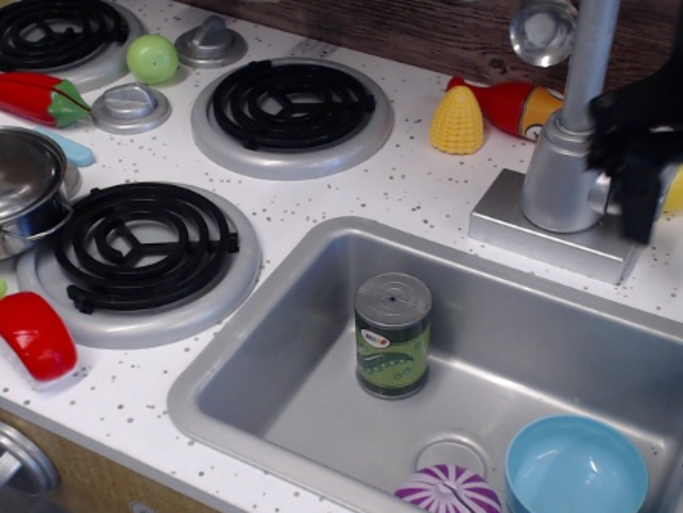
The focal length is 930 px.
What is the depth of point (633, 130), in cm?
34.3
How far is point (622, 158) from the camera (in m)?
0.35
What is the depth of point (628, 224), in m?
0.37
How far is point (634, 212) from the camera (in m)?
0.36
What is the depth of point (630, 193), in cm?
35.2
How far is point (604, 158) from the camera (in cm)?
34.9
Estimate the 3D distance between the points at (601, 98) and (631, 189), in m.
0.04
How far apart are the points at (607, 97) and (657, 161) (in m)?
0.03
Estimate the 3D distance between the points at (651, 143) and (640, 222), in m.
0.04
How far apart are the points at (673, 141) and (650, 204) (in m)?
0.03
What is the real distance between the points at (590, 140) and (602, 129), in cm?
1.1
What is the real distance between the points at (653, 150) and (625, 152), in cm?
1.0
